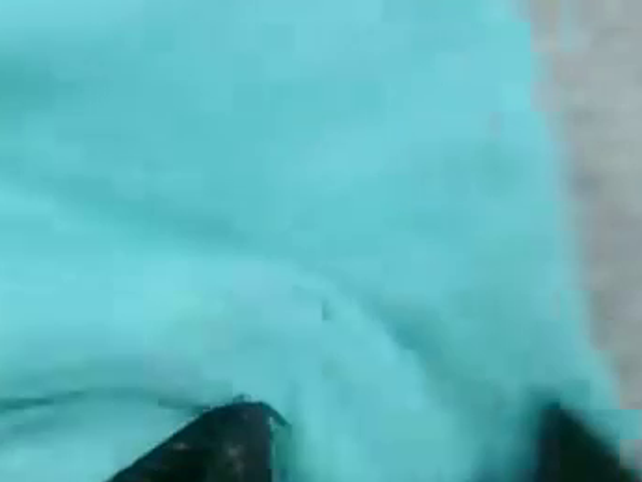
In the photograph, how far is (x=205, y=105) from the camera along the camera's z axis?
13.7 centimetres

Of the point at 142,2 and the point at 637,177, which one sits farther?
the point at 637,177

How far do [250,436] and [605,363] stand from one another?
9.1 centimetres

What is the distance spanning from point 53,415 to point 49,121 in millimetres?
48

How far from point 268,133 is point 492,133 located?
1.53 inches

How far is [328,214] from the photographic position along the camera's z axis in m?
0.143

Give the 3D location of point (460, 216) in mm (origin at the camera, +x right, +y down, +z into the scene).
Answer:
(24, -4, 148)

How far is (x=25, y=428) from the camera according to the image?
13.8 centimetres

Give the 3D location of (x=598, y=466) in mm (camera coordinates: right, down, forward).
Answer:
(36, 29, 109)

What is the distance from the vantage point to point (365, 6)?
140 millimetres

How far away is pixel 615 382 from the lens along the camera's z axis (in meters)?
0.182

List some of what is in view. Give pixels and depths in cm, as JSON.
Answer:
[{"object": "teal shirt", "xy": [192, 151], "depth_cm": 13.7}]

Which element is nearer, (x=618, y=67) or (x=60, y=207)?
(x=60, y=207)

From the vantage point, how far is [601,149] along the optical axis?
0.168m

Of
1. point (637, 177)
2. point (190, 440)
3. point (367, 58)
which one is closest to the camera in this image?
point (190, 440)

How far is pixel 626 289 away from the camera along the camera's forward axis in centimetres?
17.8

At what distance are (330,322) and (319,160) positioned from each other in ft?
0.090

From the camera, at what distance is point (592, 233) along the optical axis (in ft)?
0.564
